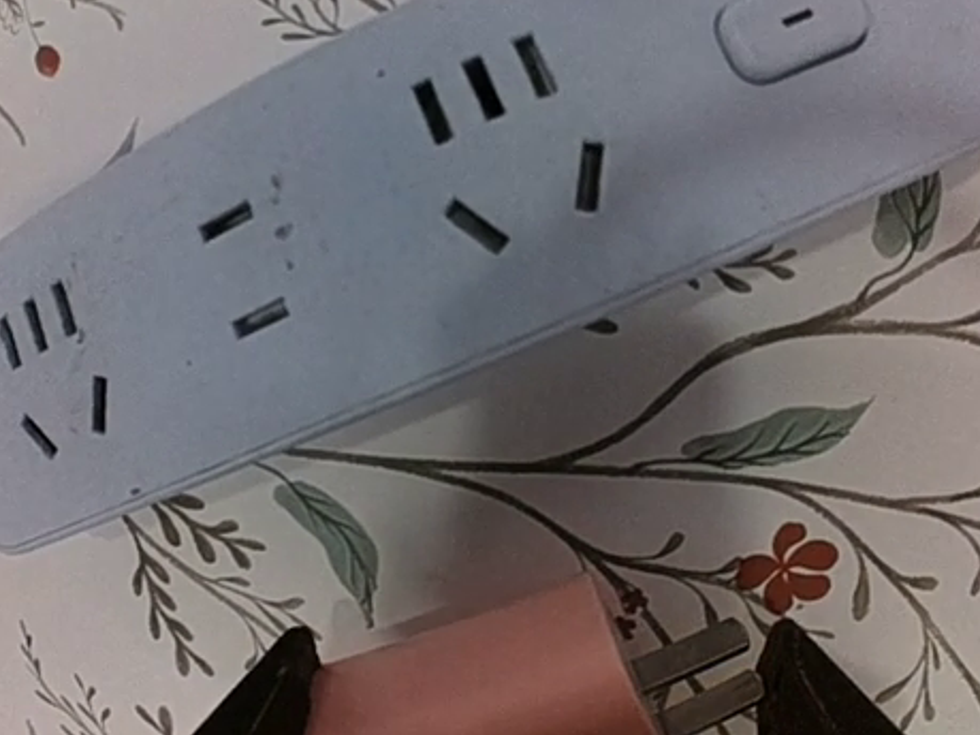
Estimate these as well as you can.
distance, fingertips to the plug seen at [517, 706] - 1.5 centimetres
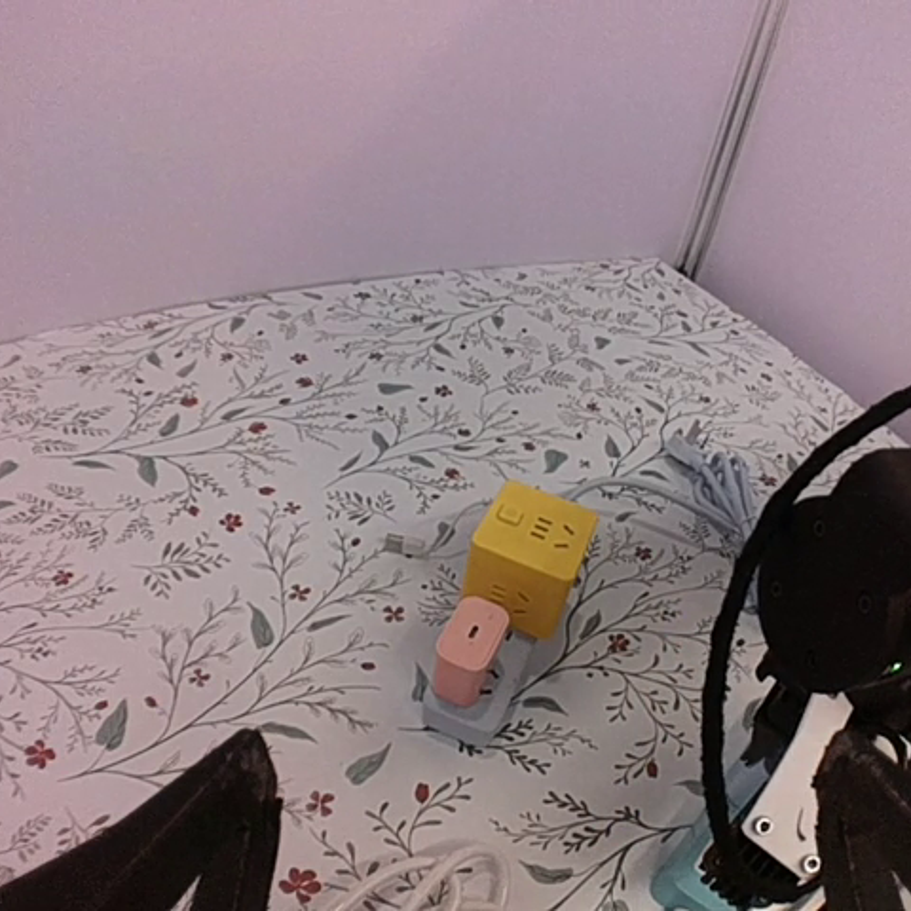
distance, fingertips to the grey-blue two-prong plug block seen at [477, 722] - 24.8 centimetres
